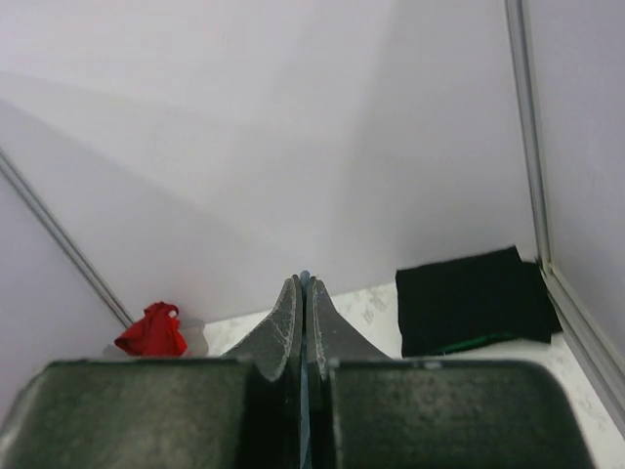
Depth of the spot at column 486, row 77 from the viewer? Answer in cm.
73.6cm
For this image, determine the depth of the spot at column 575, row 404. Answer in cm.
58.3cm
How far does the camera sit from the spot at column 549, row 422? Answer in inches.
1.2in
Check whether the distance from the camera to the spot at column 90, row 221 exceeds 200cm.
no
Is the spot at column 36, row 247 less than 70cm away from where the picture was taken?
no
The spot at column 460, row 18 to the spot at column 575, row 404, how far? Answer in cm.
68.2cm
